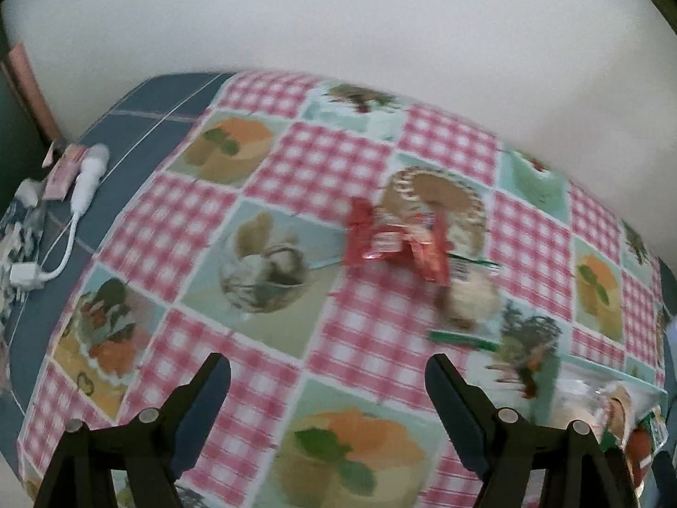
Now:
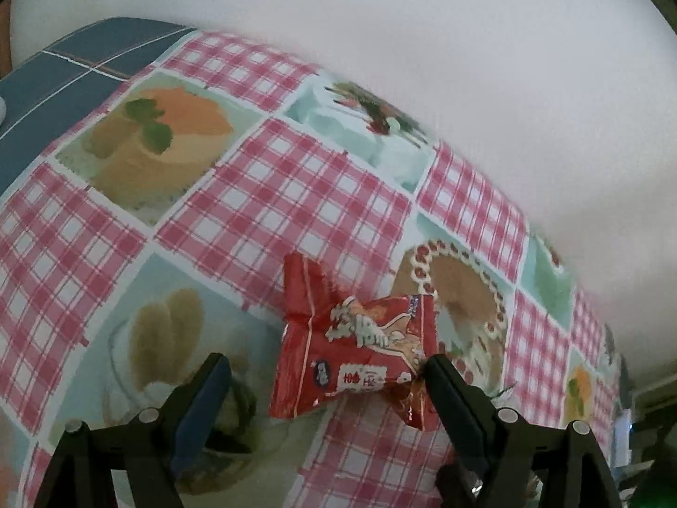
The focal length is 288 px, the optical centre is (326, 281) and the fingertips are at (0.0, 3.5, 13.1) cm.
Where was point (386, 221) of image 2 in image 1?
[375, 162]
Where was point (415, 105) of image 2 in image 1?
[391, 83]
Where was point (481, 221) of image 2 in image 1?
[451, 148]
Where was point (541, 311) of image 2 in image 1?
[527, 206]
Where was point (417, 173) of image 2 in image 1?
[394, 129]
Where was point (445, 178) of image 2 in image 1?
[415, 127]
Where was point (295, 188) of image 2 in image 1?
[316, 155]
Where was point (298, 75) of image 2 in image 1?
[304, 91]
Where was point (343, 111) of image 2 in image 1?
[338, 105]
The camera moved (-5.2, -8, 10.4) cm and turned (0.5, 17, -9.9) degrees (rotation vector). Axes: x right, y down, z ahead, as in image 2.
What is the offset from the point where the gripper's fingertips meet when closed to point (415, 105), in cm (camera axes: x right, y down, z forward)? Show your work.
Match in image 1: (391, 83)
Lens distortion: too large to triangulate
Depth by eye ≈ 23.1 cm
Right of the camera ≈ 8.6 cm
Down from the camera ≈ -17.0 cm
Offset = (right, down, depth) − fingertips = (8.6, -17.0, 23.1) − (0.0, 3.5, 13.1) = (8.6, -20.5, 10.0) cm
Would closing now pinch that exact spot? no
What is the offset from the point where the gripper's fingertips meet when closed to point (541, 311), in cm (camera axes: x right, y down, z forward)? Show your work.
Match in image 1: (527, 206)
Lens distortion: significant, but it mostly cancels in the depth
Corrected for the turn = (527, 206) rotated by (-0.5, -17, 9.9) degrees = (427, 243)
Shift in x = 427 − 541 = -114 px
Pixels from centre = 427 − 326 = 101 px
Depth = (focal length × move right − pixels from centre × move ahead) / shift = (288 × (-5.2) − 101 × 10.4) / (-114) = (-1497.6 − 1050.4) / (-114) = -2548 / (-114) = 22.4 cm
Right of the camera ≈ 21.2 cm
Down from the camera ≈ 3.0 cm
Offset = (right, down, depth) − fingertips = (21.2, 3.0, 22.4) − (0.0, 3.5, 13.1) = (21.2, -0.5, 9.3) cm
Would closing now pinch that exact spot? no
